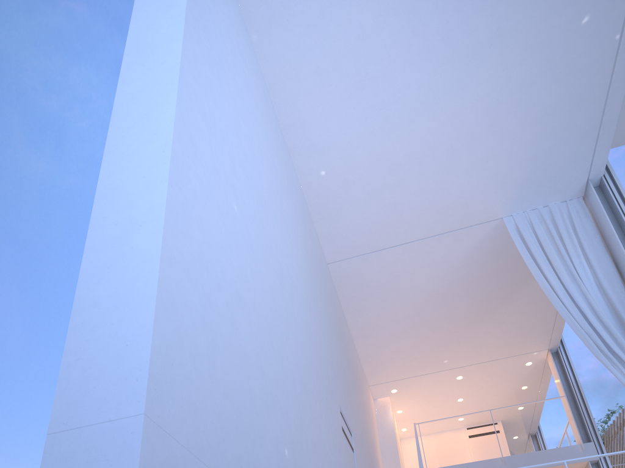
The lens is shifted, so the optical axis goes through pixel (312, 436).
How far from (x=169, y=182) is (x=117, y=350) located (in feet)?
1.49

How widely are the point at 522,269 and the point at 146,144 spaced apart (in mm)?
3352

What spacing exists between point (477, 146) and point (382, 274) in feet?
3.49

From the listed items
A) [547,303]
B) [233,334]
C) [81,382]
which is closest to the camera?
[81,382]

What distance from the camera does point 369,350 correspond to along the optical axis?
15.1ft

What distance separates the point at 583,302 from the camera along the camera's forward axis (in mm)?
2913

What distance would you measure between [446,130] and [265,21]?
112 centimetres

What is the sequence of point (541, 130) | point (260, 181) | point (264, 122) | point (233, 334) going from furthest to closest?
point (541, 130) → point (264, 122) → point (260, 181) → point (233, 334)

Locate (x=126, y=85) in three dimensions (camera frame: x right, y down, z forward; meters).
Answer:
(-0.50, -0.95, 1.36)

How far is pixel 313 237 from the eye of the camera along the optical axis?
3193 millimetres

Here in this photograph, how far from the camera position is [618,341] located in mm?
2765

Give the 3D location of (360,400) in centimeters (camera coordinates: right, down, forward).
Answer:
(39, -29, 411)

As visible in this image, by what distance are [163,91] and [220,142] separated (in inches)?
11.2

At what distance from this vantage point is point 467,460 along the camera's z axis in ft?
19.4

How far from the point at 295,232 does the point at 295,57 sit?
82 centimetres

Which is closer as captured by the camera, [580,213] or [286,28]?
[286,28]

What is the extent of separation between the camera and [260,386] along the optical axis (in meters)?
1.50

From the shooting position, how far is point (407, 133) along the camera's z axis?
2837 millimetres

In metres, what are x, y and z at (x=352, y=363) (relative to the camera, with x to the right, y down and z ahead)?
(0.32, -0.58, 4.04)

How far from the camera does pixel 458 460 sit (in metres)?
5.94

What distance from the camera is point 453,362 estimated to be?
486 centimetres

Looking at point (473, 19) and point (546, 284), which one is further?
point (546, 284)

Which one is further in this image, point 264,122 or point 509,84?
point 509,84
